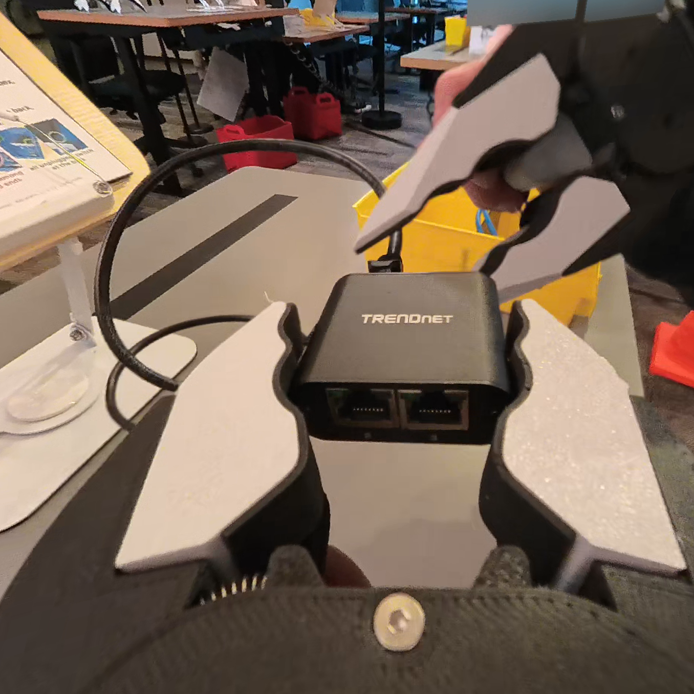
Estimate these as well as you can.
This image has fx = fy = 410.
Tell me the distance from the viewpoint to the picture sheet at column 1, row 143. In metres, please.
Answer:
Close to 0.346 metres.
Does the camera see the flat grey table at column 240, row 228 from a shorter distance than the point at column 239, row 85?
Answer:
yes
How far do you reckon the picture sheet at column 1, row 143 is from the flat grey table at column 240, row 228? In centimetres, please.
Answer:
They're about 36.1 centimetres apart.
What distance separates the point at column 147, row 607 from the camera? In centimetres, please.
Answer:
Roughly 5.9 centimetres from the viewpoint.
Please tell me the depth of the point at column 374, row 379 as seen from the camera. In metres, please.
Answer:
It's about 0.093 metres away.
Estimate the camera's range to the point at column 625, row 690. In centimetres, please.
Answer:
4.1 centimetres from the camera.
